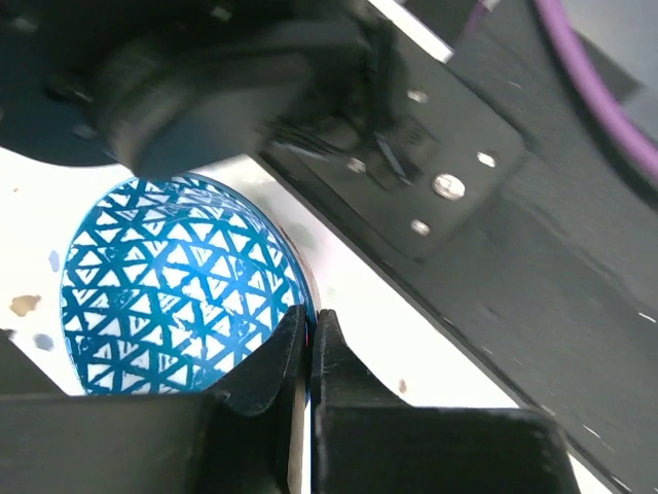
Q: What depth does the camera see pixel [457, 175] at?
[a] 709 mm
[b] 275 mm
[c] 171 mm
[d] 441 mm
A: c
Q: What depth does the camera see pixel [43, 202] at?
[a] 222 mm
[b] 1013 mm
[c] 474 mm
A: a
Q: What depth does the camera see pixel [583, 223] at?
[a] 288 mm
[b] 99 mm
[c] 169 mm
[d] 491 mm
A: c
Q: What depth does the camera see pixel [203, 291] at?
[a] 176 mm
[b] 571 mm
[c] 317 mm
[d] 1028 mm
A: a
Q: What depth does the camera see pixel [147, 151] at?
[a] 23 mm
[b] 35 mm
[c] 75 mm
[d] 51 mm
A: c
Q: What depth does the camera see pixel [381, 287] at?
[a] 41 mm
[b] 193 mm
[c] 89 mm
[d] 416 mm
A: b
